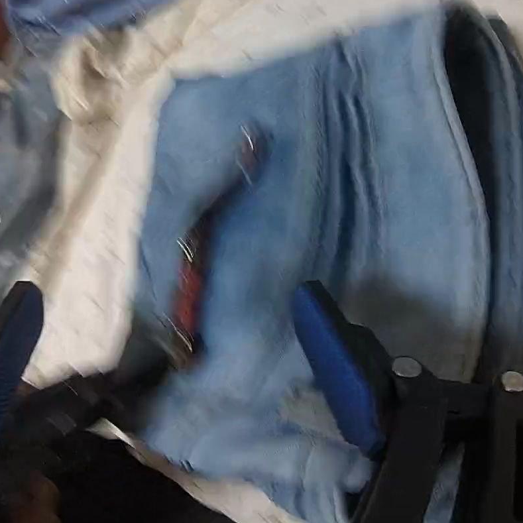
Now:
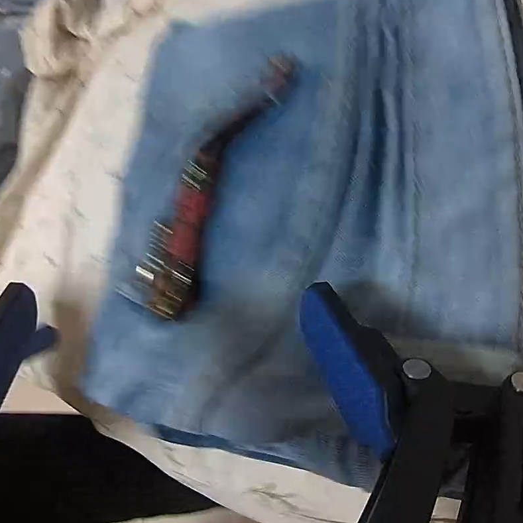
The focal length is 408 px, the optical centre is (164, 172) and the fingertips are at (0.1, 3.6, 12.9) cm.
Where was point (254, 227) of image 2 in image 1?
[239, 295]
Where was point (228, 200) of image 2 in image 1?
[218, 271]
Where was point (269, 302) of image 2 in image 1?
[254, 362]
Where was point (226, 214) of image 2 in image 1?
[217, 284]
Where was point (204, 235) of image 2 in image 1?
[201, 301]
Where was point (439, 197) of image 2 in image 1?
[401, 267]
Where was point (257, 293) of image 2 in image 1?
[245, 354]
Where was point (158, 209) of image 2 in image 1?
[165, 273]
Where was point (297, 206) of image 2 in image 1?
[275, 275]
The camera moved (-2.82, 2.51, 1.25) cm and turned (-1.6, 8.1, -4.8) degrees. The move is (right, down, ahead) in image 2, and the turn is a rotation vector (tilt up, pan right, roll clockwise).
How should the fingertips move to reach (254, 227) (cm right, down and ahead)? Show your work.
Same point in image 1: (239, 295)
Lens distortion: small
Without the rotation = (239, 295) rotated by (1.6, -8.1, 4.8) degrees = (170, 284)
Parallax in x = 170 - 254 = -84 px
Pixels from centre = 170 - 164 = 6 px
Depth = (focal length · move right - pixels from centre · move ahead) / parallax = (408 · (-2.82) - 6 · 1.25) / (-84) = (-1150.56 - 7.5) / (-84) = -1158.06 / (-84) = 13.8 cm
Right of the camera = (x - centre x) · depth / focal length = (254 - 164) · 13.8 / 408 = 3.0 cm
Down from the camera = (y - centre y) · depth / focal length = (227 - 172) · 13.8 / 408 = 1.9 cm
From the fingertips = (right, down, depth) - fingertips = (3.0, 1.9, 13.8) - (0.1, 3.6, 12.9) = (2.9, -1.7, 0.9) cm
Between the fingers? maybe
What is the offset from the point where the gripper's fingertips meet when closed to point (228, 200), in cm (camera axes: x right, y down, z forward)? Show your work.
Same point in image 1: (218, 271)
Lens distortion: small
Without the rotation = (218, 271) rotated by (1.6, -8.1, 4.8) degrees = (152, 260)
Parallax in x = 152 - 228 = -76 px
Pixels from centre = 152 - 164 = -12 px
Depth = (focal length · move right - pixels from centre · move ahead) / parallax = (408 · (-2.82) - (-12) · 1.25) / (-76) = (-1150.56 - (-15)) / (-76) = -1135.56 / (-76) = 14.9 cm
Right of the camera = (x - centre x) · depth / focal length = (228 - 164) · 14.9 / 408 = 2.3 cm
Down from the camera = (y - centre y) · depth / focal length = (200 - 172) · 14.9 / 408 = 1.0 cm
From the fingertips = (right, down, depth) - fingertips = (2.3, 1.0, 14.9) - (0.1, 3.6, 12.9) = (2.2, -2.6, 2.0) cm
Between the fingers? no
